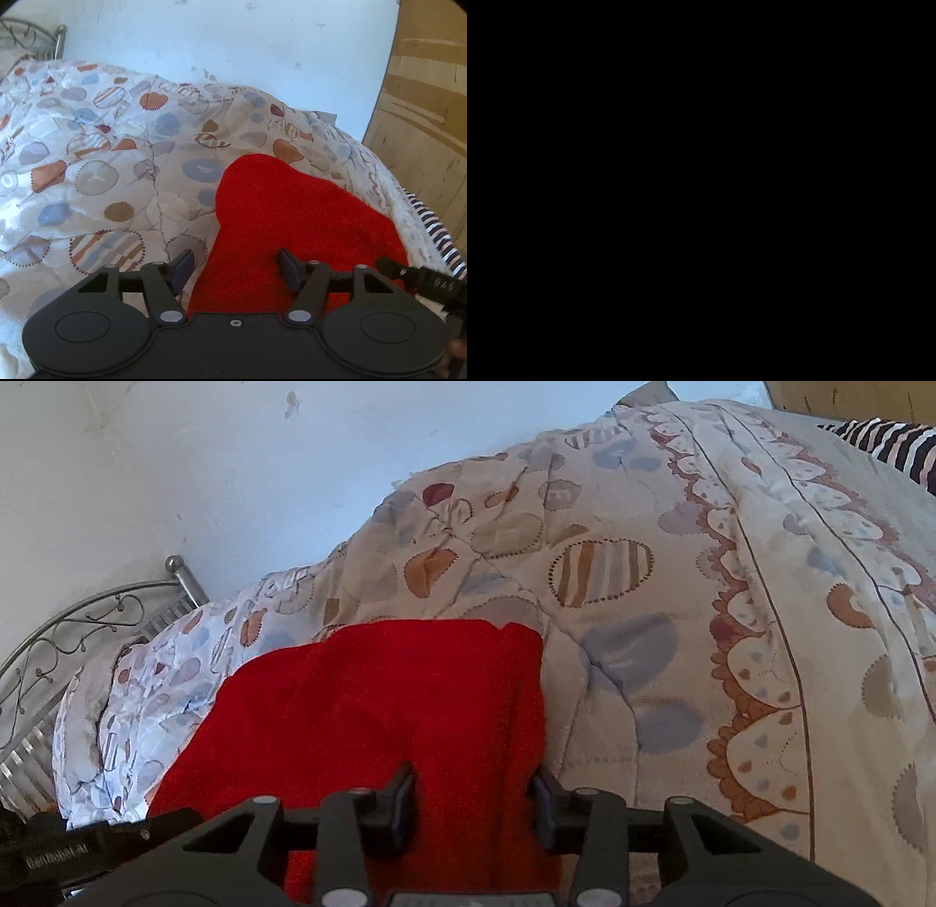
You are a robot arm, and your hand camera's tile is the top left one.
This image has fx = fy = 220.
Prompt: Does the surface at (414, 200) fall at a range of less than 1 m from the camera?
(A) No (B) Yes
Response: B

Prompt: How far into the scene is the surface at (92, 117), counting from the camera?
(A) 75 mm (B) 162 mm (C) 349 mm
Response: C

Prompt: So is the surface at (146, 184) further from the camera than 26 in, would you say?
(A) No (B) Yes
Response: A

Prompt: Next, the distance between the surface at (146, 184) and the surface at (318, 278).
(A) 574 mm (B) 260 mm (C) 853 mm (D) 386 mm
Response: B

